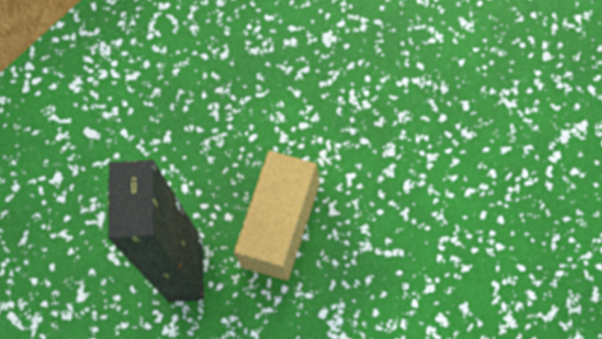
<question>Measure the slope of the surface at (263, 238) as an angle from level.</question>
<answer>~0°</answer>
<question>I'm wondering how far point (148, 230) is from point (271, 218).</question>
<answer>~14.9 centimetres</answer>
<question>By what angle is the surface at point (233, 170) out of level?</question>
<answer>~0°</answer>
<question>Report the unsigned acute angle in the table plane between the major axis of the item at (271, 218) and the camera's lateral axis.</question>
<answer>~72°</answer>
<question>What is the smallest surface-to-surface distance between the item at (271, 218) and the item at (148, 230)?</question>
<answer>~2.8 centimetres</answer>
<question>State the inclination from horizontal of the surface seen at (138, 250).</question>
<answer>~90°</answer>
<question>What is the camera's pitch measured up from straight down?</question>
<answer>~20°</answer>
